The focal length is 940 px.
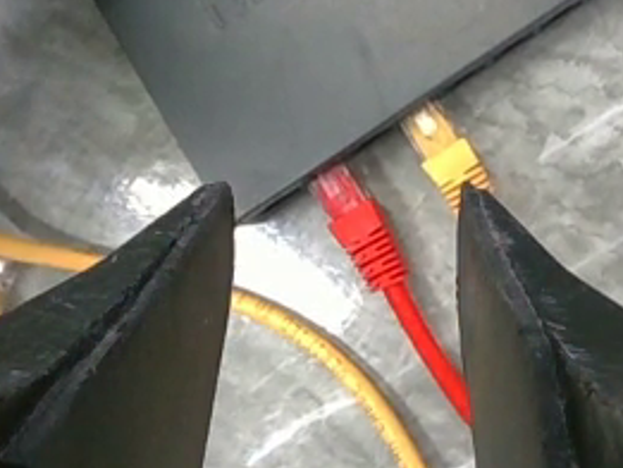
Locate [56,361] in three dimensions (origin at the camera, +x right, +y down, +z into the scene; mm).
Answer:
(-22, 11, 84)

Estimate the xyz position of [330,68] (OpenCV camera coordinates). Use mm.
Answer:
(5, -42, 233)

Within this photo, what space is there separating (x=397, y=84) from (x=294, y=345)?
80 mm

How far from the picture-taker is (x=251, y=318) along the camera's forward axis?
0.27 meters

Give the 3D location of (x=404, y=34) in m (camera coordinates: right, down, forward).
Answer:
(0.023, -0.049, 0.228)

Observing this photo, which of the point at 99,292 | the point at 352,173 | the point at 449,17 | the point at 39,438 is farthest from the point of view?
the point at 352,173

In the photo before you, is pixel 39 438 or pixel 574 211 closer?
pixel 39 438

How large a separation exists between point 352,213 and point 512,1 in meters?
0.07

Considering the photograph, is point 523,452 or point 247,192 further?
point 247,192

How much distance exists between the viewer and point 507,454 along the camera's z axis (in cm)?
9.4

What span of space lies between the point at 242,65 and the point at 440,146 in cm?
5.5

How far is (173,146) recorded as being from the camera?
27.1 centimetres

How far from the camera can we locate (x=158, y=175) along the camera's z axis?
27.2 cm

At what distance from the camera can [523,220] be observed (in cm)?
24.8

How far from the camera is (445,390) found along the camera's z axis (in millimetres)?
247

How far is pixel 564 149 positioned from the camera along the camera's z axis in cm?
24.4

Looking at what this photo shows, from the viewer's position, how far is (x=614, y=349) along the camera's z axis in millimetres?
85

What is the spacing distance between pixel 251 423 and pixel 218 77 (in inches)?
3.80

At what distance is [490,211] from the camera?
13.0cm

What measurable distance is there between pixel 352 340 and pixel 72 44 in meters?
0.12

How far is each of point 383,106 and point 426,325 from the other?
0.192 ft

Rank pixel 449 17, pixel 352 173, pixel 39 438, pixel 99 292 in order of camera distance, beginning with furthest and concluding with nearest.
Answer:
1. pixel 352 173
2. pixel 449 17
3. pixel 99 292
4. pixel 39 438

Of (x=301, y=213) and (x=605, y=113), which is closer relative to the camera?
(x=605, y=113)
